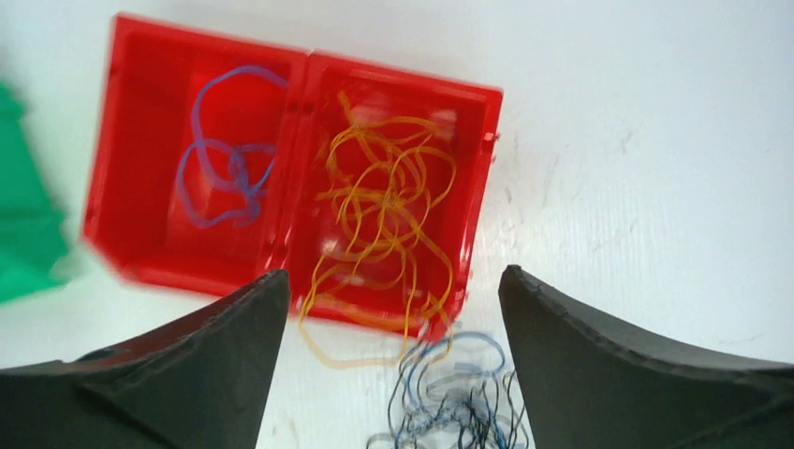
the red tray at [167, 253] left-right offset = left: 17.6 cm
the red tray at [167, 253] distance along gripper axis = 9.8 cm
